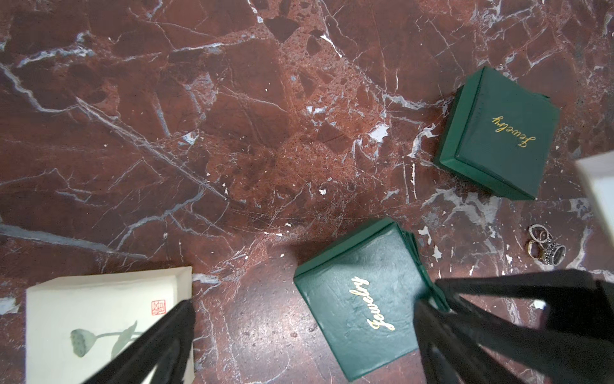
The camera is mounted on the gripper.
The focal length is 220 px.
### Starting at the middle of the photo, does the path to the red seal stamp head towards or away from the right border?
away from

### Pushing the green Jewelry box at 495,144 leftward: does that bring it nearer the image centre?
yes

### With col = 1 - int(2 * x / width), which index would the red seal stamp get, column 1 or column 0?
column 1

